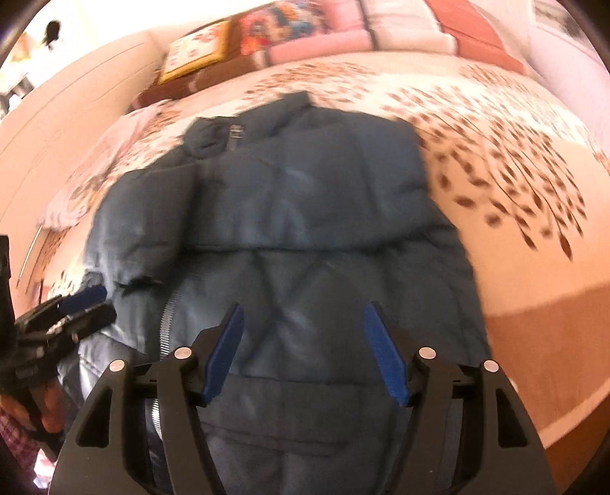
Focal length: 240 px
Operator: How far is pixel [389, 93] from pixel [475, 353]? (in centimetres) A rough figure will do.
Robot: 46 centimeters
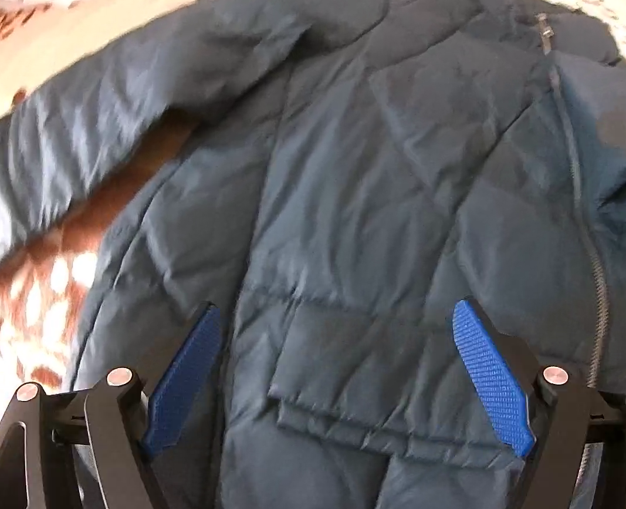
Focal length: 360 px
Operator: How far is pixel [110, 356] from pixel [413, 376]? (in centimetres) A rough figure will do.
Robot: 13 centimeters
